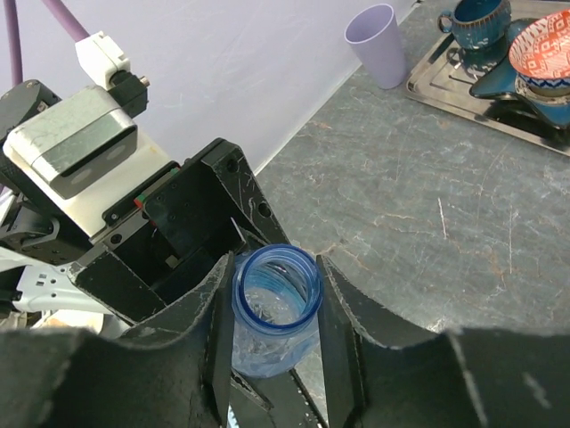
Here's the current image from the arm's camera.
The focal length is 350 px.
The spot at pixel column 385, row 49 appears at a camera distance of 59 cm.
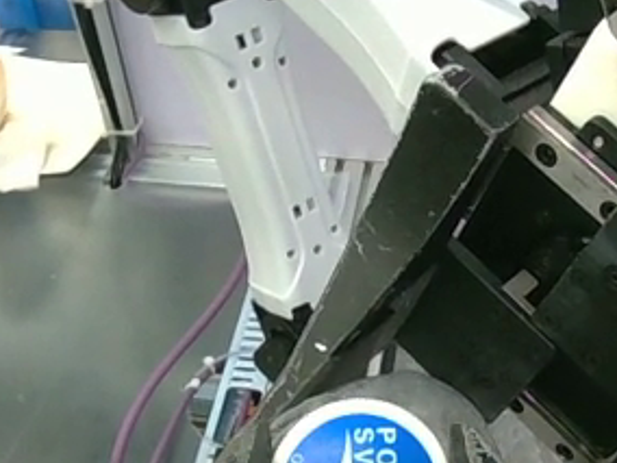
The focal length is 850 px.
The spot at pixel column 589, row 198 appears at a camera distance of 19 cm.
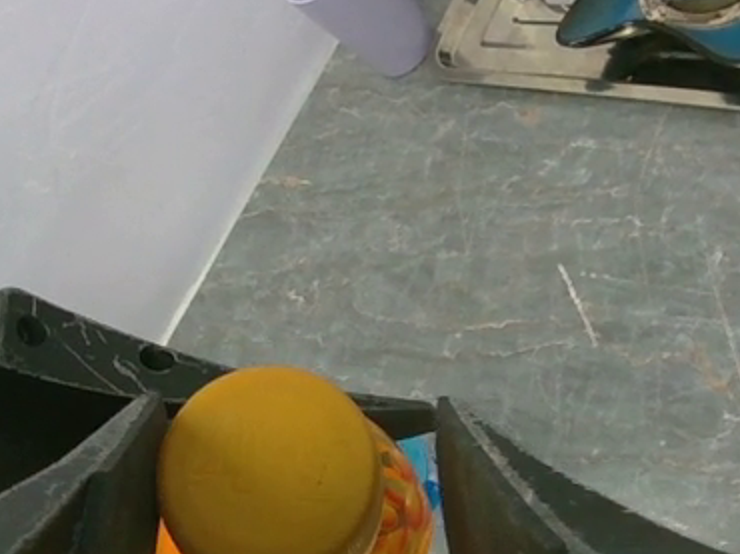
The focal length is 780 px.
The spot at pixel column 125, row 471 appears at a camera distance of 11 cm.
